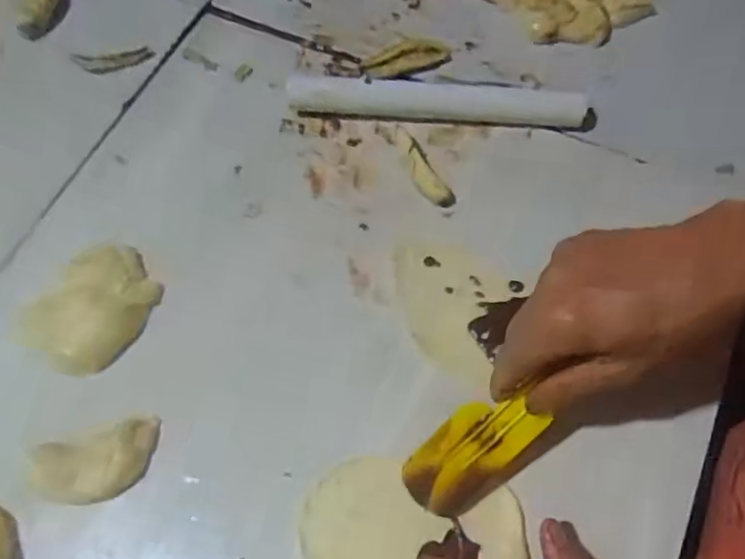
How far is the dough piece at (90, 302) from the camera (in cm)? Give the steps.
Edge pixels: (142, 257), (46, 357)
Actual size: about 9.4 cm
Apparent size = sqrt((142 - 46)^2 + (357 - 257)^2) = 139 px
Focal length: about 620 px
Distance = focal length * actual size / apparent size = 620 * 9.4 / 139 = 41.9 cm
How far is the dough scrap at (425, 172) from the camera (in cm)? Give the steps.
Edge pixels: (395, 129), (450, 207)
Actual size: about 7.2 cm
Apparent size = sqrt((450 - 395)^2 + (207 - 129)^2) = 95 px
Distance = focal length * actual size / apparent size = 620 * 7.2 / 95 = 47.0 cm
